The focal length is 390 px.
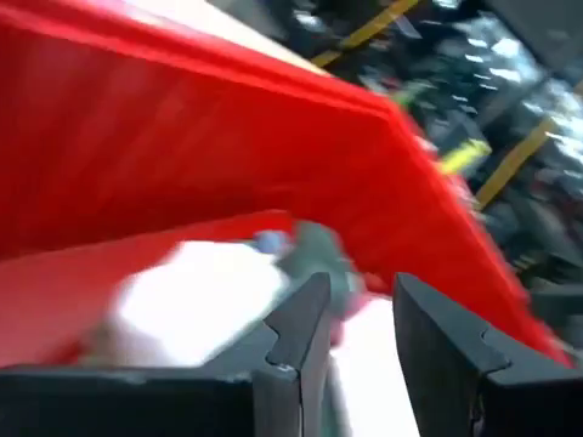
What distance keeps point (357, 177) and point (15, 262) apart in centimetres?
35.8

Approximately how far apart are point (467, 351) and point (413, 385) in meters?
0.027

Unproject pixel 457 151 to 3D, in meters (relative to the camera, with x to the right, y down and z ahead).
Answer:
(0.968, -0.393, 2.240)

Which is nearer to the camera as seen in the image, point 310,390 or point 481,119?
point 310,390

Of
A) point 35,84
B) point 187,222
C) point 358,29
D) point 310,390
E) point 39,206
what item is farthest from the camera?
point 358,29

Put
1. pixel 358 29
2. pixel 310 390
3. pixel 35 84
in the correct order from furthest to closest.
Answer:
pixel 358 29 → pixel 35 84 → pixel 310 390

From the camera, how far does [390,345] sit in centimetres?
23.9

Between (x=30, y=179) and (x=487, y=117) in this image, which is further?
(x=487, y=117)

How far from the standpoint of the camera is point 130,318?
7.93 inches

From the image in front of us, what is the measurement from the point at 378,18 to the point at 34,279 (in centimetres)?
246.8

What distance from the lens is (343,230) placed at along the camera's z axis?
1.676 ft

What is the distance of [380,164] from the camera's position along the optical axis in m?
0.474

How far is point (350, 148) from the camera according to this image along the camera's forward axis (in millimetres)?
471

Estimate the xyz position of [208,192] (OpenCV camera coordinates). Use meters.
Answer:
(-0.072, -0.023, 0.348)

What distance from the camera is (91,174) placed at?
0.771 ft

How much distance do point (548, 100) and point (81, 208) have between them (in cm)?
351.5

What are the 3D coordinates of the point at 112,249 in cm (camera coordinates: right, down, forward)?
(-13.7, 2.4, 30.8)

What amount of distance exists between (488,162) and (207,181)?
10.216ft

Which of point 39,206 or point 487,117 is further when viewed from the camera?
point 487,117

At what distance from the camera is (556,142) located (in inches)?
114.30

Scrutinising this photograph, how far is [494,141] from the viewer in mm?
3078

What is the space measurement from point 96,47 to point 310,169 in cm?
31.0

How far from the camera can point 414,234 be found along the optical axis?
465mm
